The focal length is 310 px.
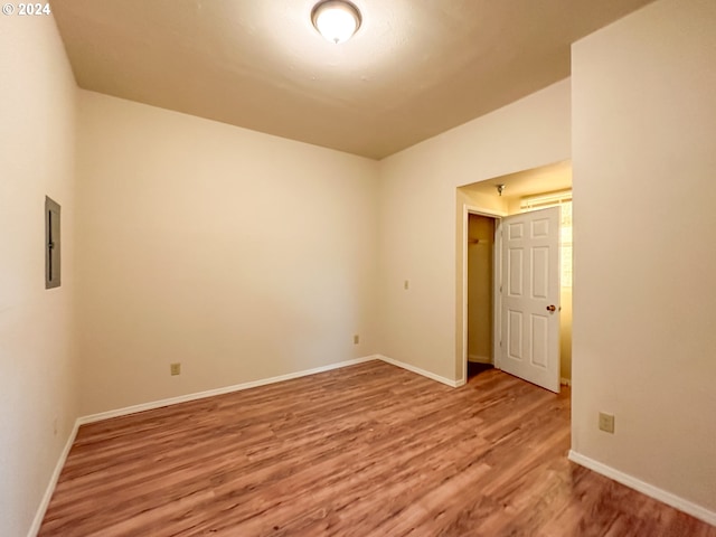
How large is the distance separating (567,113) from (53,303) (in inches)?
153

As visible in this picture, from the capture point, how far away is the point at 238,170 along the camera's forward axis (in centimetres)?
338

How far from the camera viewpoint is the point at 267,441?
95.4 inches

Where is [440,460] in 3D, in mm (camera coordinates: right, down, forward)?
(569, 1329, 2166)

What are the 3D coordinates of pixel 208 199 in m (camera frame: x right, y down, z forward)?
(-1.53, -0.70, 3.20)

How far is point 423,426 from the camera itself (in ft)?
8.61

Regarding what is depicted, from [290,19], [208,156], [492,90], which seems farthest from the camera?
[208,156]

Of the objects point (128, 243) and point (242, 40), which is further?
point (128, 243)

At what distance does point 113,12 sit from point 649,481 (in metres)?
4.18

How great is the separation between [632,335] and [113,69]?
401 centimetres

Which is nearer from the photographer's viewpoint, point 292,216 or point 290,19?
point 290,19

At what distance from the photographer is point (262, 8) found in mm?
1808

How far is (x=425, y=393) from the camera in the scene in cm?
331

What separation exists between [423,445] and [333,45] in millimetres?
2928

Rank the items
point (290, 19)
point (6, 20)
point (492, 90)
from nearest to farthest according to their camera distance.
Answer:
point (6, 20), point (290, 19), point (492, 90)

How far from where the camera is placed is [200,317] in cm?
317

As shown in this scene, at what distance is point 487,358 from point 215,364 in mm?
3467

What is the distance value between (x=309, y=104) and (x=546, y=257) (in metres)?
2.96

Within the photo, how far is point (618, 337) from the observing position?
1946 mm

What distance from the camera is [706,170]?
1635 mm

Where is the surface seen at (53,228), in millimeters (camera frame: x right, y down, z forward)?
(-1893, -247, 1942)

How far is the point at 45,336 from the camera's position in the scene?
1779 mm

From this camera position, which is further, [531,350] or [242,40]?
[531,350]
